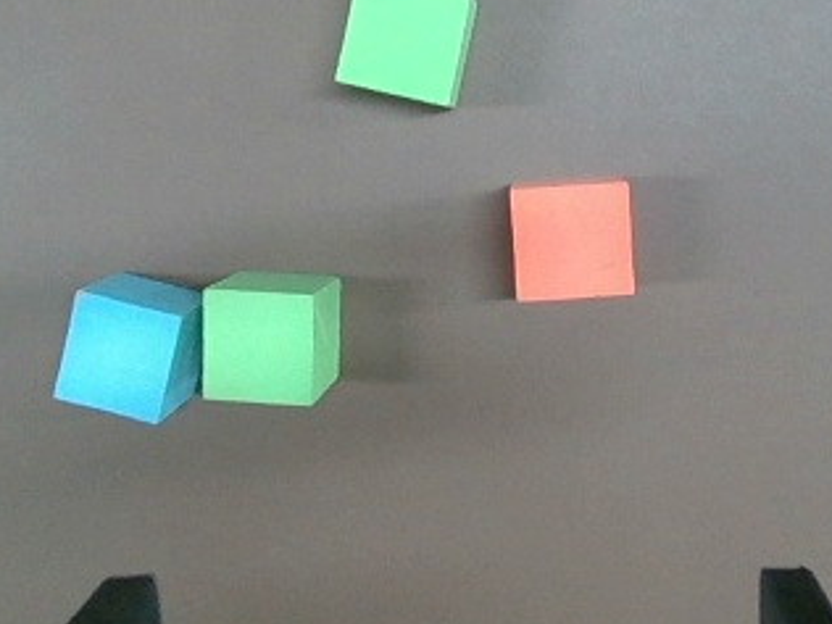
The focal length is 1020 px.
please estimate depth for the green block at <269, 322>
53.5 cm
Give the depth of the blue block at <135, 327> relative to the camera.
53.8 cm
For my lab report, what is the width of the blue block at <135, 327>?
7.0 cm
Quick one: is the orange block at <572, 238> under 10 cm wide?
yes
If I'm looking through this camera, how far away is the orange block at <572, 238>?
52.9 cm
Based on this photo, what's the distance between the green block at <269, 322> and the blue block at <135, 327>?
7.2 cm
